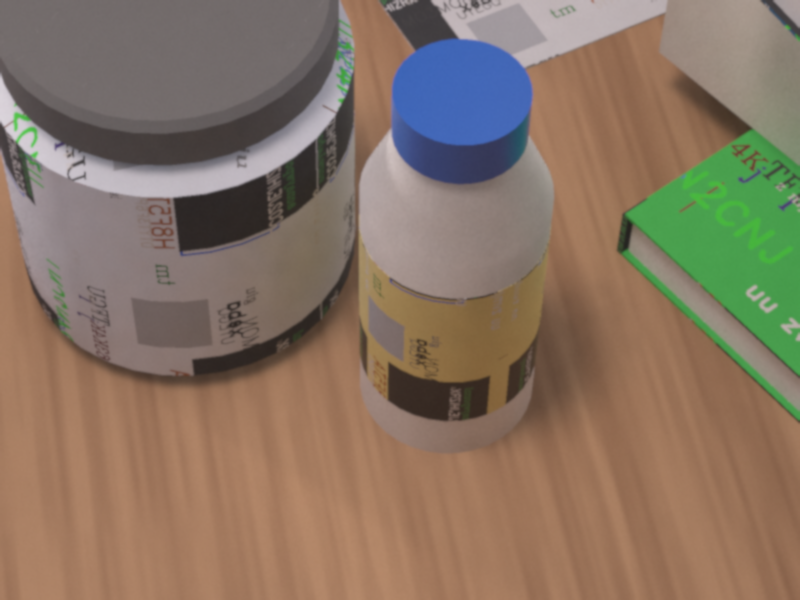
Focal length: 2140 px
Q: Tell me how far into the scene the bottle seen at column 453, row 250 sits, measured from the camera. [mm]
A: 467
Q: Tell me how far into the scene the spot at pixel column 148, row 146 sits, measured from the camera. [mm]
A: 470
Q: Tell me how far into the scene the spot at pixel column 490, row 349 sits, measured from the camera. [mm]
A: 498
Q: Tell me how far into the scene the spot at pixel column 413, row 400 sits, measured from the camera. [mm]
A: 516
